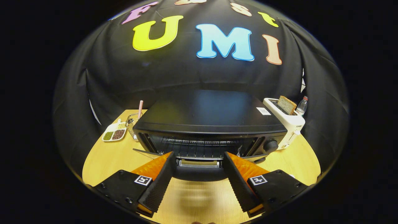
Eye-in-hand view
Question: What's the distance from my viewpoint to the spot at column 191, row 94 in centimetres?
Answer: Maybe 31.3 centimetres.

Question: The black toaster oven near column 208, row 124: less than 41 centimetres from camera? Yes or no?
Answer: yes

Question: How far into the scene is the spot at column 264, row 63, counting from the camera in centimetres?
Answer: Its depth is about 49.1 centimetres.

